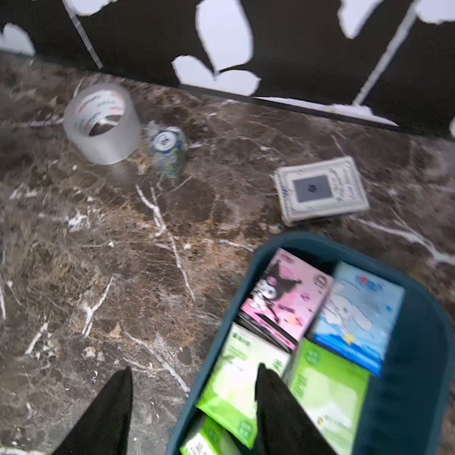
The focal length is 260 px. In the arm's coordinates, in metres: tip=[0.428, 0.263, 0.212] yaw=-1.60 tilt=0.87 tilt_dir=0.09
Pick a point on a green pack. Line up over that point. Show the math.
Green pack: at (226, 403)
Going straight down, the gripper lands at: (214, 362)
Error right in the image ≈ 0.008 m
Error up in the image ≈ -0.028 m
Image right, in the arm's axes = (cos(yaw), sin(yaw)) = (cos(-1.60), sin(-1.60)) = (-0.029, -1.000)
Image up, in the arm's axes = (-sin(yaw), cos(yaw)) = (1.000, -0.029)
Move = error right × image right + error up × image up = 0.008 × (-0.029, -1.000) + (-0.028) × (1.000, -0.029) = (-0.028, -0.007) m
Target = tip + move = (0.428, 0.263) + (-0.028, -0.007) = (0.400, 0.256) m
Length of the move = √((-0.028)² + (-0.007)²) = 0.029 m
Lined up before the move (within 0.02 m)? 0.029 ≥ 0.02, so no
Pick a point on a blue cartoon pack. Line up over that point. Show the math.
Blue cartoon pack: at (352, 326)
Going straight down, the gripper lands at: (214, 362)
Error right in the image ≈ 0.115 m
Error up in the image ≈ 0.027 m
Image right, in the arm's axes = (cos(yaw), sin(yaw)) = (cos(-1.60), sin(-1.60)) = (-0.029, -1.000)
Image up, in the arm's axes = (-sin(yaw), cos(yaw)) = (1.000, -0.029)
Move = error right × image right + error up × image up = 0.115 × (-0.029, -1.000) + 0.027 × (1.000, -0.029) = (0.024, -0.116) m
Target = tip + move = (0.428, 0.263) + (0.024, -0.116) = (0.452, 0.147) m
Length of the move = √(0.024² + (-0.116)²) = 0.118 m
Lined up before the move (within 0.02 m)? 0.118 ≥ 0.02, so no
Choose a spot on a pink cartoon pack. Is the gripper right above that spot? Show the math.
Pink cartoon pack: at (279, 310)
Going straight down, the gripper lands at: (214, 362)
Error right in the image ≈ 0.057 m
Error up in the image ≈ 0.040 m
Image right, in the arm's axes = (cos(yaw), sin(yaw)) = (cos(-1.60), sin(-1.60)) = (-0.029, -1.000)
Image up, in the arm's axes = (-sin(yaw), cos(yaw)) = (1.000, -0.029)
Move = error right × image right + error up × image up = 0.057 × (-0.029, -1.000) + 0.040 × (1.000, -0.029) = (0.038, -0.058) m
Target = tip + move = (0.428, 0.263) + (0.038, -0.058) = (0.466, 0.205) m
Length of the move = √(0.038² + (-0.058)²) = 0.069 m
Lined up (within 0.02 m)? 0.069 ≥ 0.02, so no
